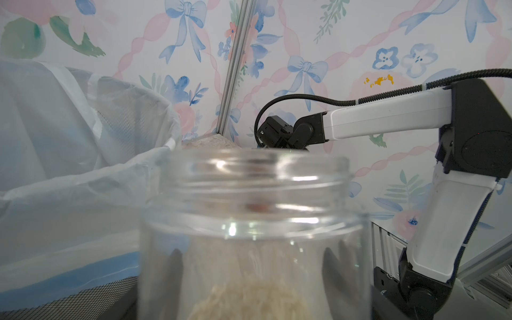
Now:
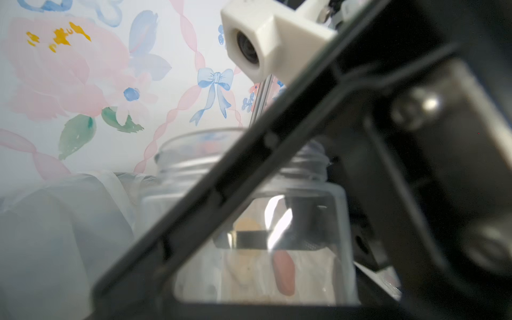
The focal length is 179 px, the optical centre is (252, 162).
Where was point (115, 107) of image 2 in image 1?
[67, 18]
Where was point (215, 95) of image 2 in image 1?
[187, 30]
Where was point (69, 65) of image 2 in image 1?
out of view
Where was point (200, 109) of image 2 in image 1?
[171, 44]
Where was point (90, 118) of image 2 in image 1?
[36, 26]
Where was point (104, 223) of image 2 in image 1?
[61, 119]
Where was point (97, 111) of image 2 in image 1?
[44, 18]
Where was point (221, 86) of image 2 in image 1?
[193, 21]
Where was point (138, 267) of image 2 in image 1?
moved
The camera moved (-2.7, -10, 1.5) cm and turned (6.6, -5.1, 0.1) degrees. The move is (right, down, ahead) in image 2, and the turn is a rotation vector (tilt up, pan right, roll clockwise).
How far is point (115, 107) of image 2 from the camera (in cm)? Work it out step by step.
In image 1: (67, 18)
Lens distortion: small, but non-square pixels can throw off triangulation
Depth by eye ≈ 36.9 cm
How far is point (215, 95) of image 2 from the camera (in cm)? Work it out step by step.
In image 1: (187, 30)
Lens distortion: small, but non-square pixels can throw off triangulation
Depth by eye ≈ 56.3 cm
